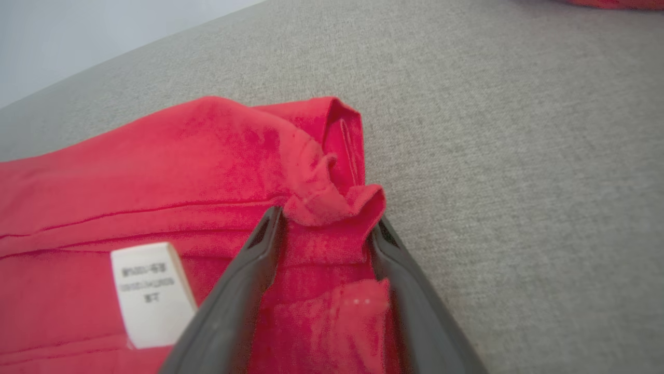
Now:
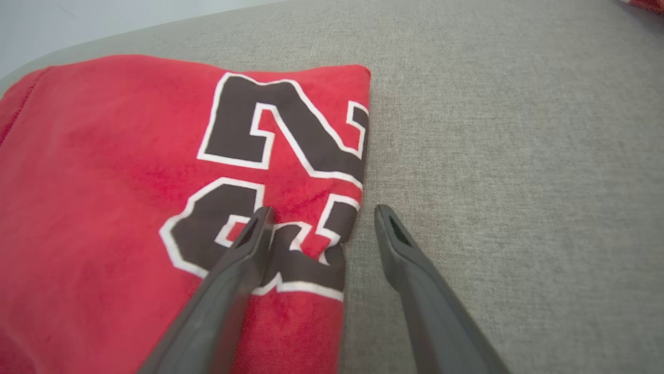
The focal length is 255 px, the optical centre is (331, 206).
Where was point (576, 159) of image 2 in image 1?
[374, 148]
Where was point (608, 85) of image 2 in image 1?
[420, 65]
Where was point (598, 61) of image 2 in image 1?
[417, 41]
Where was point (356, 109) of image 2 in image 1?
moved
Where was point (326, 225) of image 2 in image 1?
moved
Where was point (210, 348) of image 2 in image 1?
on the gripper
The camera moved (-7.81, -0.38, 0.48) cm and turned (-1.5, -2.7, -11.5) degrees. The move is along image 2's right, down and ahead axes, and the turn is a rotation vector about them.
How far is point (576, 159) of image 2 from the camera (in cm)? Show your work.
Match in image 1: (374, 148)
Lens distortion: too large to triangulate
Estimated depth ~ 10.8 cm
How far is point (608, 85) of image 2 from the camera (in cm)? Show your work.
Match in image 1: (420, 65)
Lens distortion: too large to triangulate
Estimated depth ~ 12.6 cm
